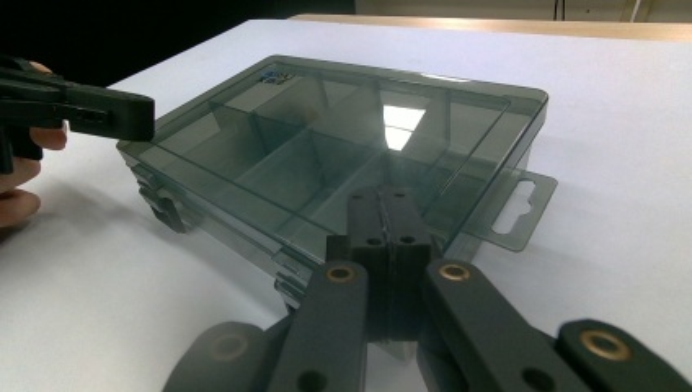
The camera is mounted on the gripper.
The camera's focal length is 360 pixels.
Do you think the point at [572, 155] or the point at [449, 275] is closer to the camera? The point at [449, 275]
how far away is the point at [580, 288] from the camera in this shot Approx. 0.138 m
How much greater is the camera distance to the point at [511, 77] than to the point at [235, 301]? Approx. 0.110 m
The point at [449, 275] to the point at [572, 155], how far? Approx. 0.167 m
Need to know the nearer one: the point at [465, 298] or the point at [541, 203]. The point at [465, 298]
The point at [511, 77] to the point at [235, 301], how far? Approx. 0.252 m
